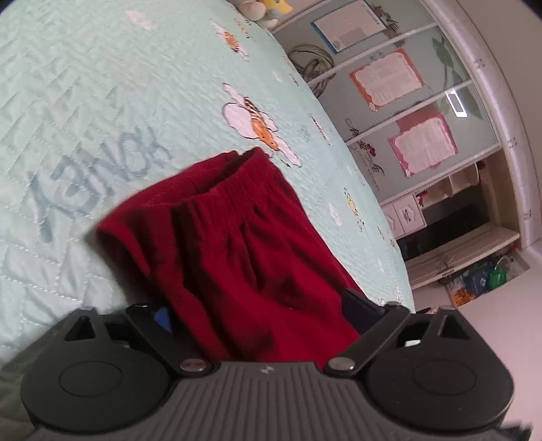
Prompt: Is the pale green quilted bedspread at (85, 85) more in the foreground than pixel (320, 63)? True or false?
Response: true

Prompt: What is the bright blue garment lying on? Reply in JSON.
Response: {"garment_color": "dark red, not bright blue", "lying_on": "a pale green quilted bedspread"}

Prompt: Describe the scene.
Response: A wrist or hand-held camera looks across a bed, with black gripper parts along the bottom edge. A piece of cloth lies crumpled on the patterned bedspread. Beyond the bed are a panelled surface with papers on it and some shelving.

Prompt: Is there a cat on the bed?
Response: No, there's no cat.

